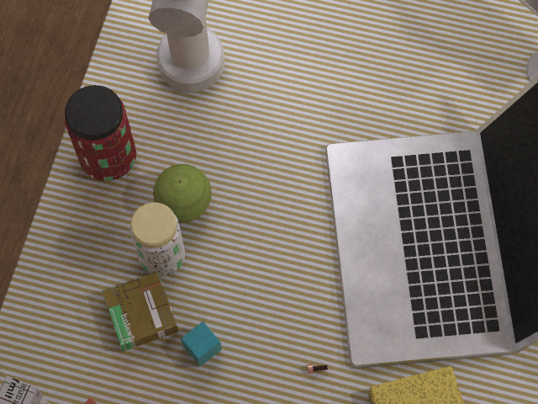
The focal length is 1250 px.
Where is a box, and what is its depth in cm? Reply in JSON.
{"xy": [139, 311], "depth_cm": 165.2}
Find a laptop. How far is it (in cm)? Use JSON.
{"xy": [440, 240], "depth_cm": 169.9}
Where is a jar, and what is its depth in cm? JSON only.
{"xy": [157, 239], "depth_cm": 158.8}
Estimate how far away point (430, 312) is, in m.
1.66
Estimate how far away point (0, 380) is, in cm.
164.8
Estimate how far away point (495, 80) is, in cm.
180.4
